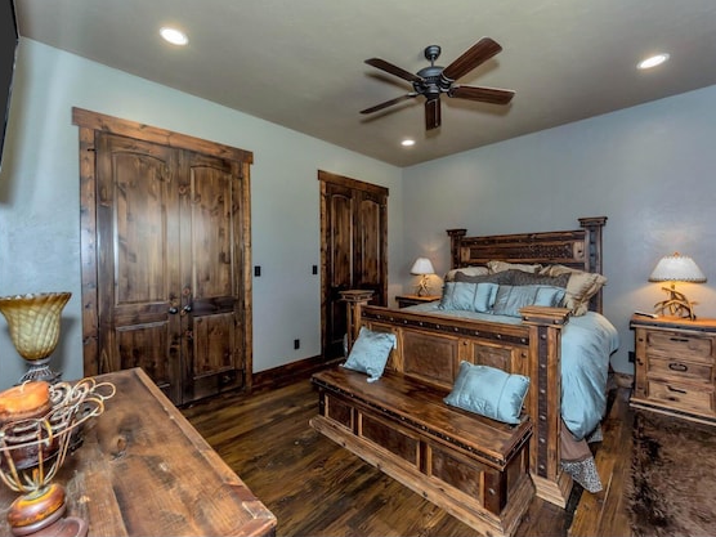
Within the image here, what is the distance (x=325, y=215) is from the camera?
13.4 ft

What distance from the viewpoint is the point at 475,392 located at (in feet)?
6.27

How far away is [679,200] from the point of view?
2.98 meters

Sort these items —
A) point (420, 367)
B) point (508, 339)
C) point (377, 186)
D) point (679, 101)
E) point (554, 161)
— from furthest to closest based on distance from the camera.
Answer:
point (377, 186) → point (554, 161) → point (679, 101) → point (420, 367) → point (508, 339)

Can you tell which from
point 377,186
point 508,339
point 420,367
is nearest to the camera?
point 508,339

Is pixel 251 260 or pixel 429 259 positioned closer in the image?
pixel 251 260

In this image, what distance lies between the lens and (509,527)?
1.59 meters

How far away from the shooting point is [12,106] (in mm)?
2204

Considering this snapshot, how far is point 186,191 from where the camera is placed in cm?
298

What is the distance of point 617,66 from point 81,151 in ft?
13.7

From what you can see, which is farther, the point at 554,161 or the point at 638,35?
the point at 554,161

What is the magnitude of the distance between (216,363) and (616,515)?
10.3ft

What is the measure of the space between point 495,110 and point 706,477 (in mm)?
3247

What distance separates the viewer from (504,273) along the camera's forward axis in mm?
3506

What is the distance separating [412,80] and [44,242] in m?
2.80

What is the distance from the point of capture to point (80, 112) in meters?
2.44

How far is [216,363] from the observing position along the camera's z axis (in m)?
3.20

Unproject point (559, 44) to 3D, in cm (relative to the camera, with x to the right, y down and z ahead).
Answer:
(141, -157, 218)

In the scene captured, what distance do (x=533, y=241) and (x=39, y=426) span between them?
4.22m

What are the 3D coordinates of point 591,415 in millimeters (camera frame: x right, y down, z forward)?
(1451, 907, 1969)

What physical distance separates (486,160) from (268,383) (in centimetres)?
390

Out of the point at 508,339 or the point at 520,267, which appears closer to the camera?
the point at 508,339

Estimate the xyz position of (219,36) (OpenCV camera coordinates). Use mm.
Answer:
(-928, -1564, 2157)
